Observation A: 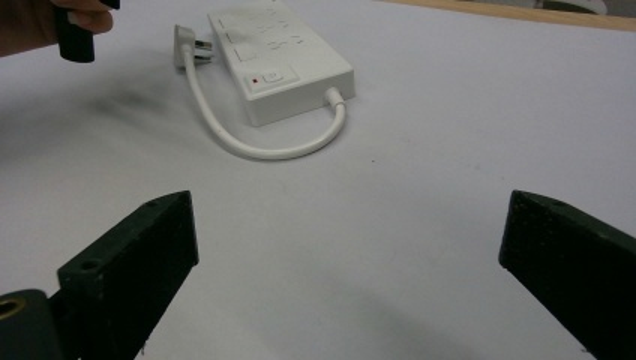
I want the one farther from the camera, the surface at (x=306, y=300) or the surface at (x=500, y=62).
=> The surface at (x=500, y=62)
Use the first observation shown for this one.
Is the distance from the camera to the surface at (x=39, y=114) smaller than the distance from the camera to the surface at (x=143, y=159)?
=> No
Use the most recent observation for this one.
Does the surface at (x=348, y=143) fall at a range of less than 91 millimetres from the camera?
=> No
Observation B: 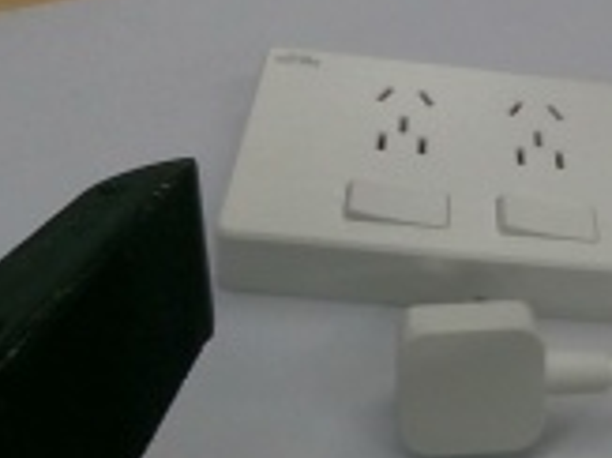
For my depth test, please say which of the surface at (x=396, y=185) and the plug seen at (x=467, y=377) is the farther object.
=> The surface at (x=396, y=185)
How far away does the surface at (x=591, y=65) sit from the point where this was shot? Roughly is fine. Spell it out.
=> Three hundred nineteen millimetres
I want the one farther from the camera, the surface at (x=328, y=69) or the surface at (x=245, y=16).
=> The surface at (x=245, y=16)
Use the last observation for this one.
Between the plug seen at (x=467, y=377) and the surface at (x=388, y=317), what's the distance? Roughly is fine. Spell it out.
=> Forty-seven millimetres
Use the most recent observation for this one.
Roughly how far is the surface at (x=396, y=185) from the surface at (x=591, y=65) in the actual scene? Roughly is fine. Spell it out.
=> One hundred thirty-four millimetres
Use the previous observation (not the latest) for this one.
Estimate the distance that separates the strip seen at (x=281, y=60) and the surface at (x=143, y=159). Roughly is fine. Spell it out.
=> One hundred thirty-one millimetres
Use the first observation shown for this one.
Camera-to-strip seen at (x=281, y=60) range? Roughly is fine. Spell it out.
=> Two hundred sixty-seven millimetres
